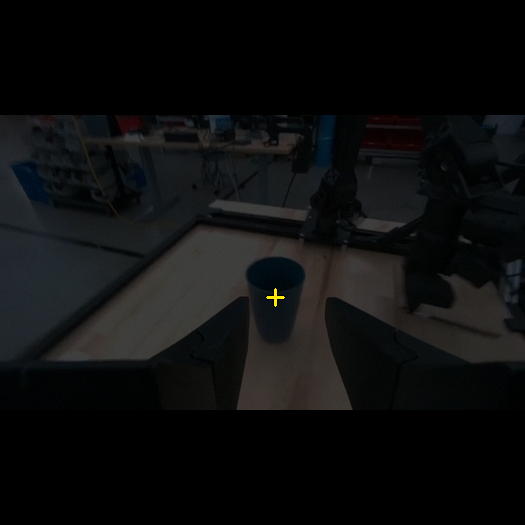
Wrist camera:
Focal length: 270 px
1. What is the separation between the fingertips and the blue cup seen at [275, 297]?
~0.253 m
